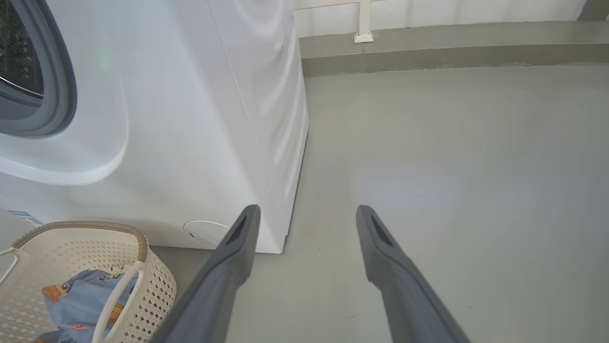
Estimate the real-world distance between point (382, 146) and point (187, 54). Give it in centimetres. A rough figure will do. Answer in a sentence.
My estimate is 52 centimeters.
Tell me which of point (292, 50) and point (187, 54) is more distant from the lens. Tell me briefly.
Point (292, 50), I'd say.
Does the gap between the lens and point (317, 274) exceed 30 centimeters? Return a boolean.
true
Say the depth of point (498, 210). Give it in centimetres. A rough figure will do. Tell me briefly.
Roughly 45 centimeters from the viewpoint.
